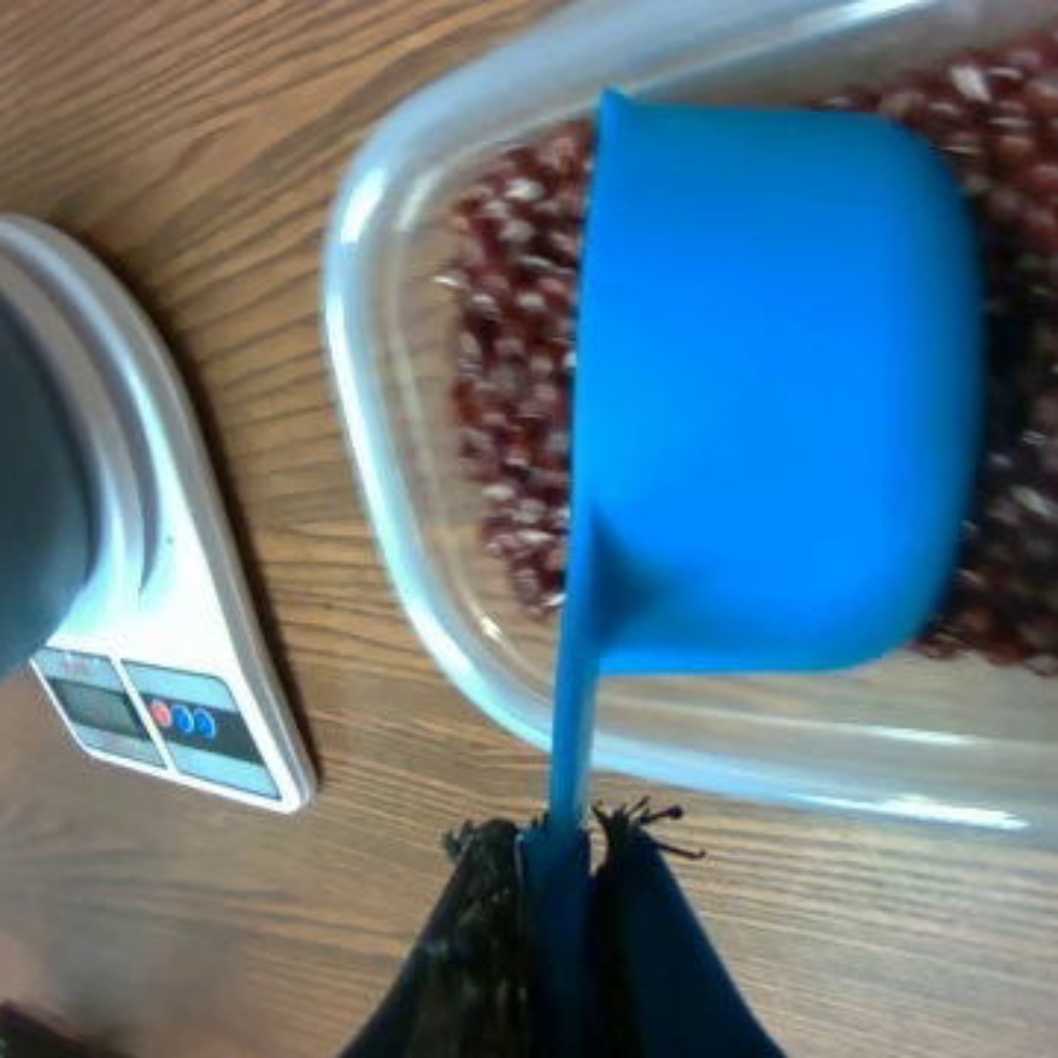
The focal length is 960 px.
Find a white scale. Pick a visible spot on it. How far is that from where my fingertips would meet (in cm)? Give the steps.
Where the fingertips would meet: at (589, 874), depth ~ 9.5 cm
White scale: at (160, 674), depth ~ 34.9 cm
Ahead = object depth - fingertip depth = 34.9 - 9.5 = 25.4 cm
Right of the fingertips ~ -15.8 cm
Down from the fingertips ~ 2.0 cm
Distance = sqrt(ahead**2 + right**2 + down**2) = sqrt(25.4**2 + (-15.8)**2 + 2.0**2) = 30.0 cm
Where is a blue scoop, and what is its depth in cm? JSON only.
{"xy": [780, 383], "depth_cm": 10.9}
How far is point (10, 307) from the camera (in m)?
0.28
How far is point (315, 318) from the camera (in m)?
0.27
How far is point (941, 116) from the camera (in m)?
0.13
